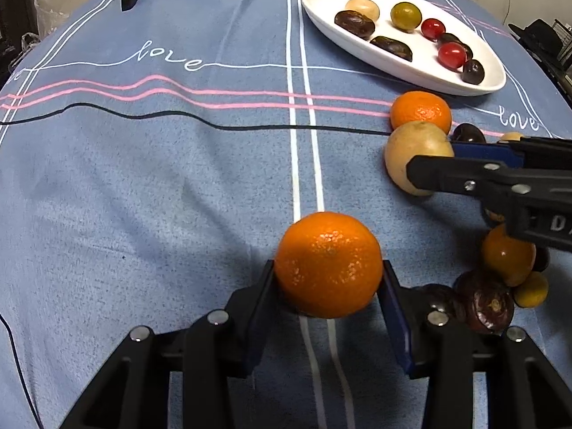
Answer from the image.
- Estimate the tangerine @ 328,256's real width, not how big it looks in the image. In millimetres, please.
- 44 millimetres
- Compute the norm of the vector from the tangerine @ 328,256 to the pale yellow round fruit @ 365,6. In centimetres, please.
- 28.1 centimetres
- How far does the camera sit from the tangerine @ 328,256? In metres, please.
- 0.101 metres
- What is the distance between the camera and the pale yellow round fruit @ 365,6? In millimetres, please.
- 249 millimetres
